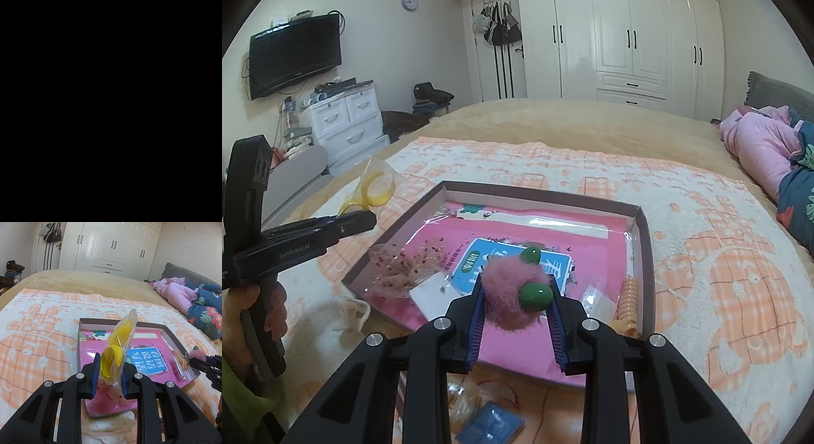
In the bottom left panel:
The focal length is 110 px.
| farther of the spot at pixel x=110, y=272 and the spot at pixel x=99, y=307 | The spot at pixel x=110, y=272 |
| farther of the spot at pixel x=198, y=343 and the spot at pixel x=151, y=371 | The spot at pixel x=198, y=343 |
| farther of the spot at pixel x=104, y=305 and the spot at pixel x=88, y=269 | The spot at pixel x=88, y=269 |
